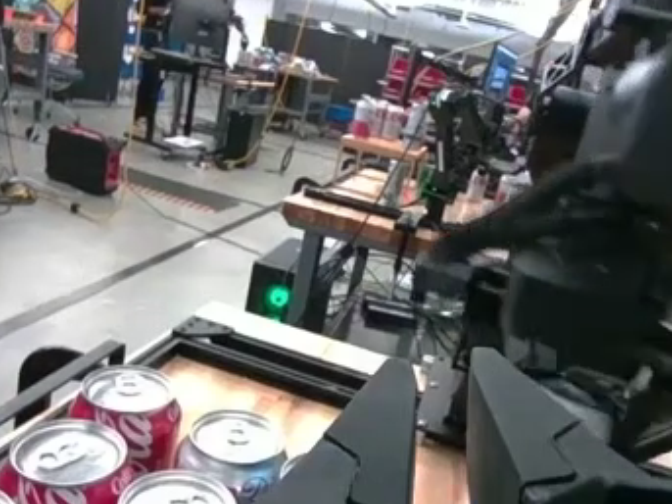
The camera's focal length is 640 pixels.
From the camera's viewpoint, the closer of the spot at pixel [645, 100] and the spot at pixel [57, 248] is the spot at pixel [645, 100].
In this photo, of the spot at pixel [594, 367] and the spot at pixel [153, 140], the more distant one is the spot at pixel [153, 140].
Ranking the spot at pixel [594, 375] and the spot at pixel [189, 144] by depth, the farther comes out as the spot at pixel [189, 144].
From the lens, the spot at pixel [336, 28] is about 5.45 m away.
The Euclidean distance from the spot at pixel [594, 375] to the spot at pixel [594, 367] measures 0.02 m.
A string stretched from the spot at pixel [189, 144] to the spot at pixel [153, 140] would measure 0.36 m.
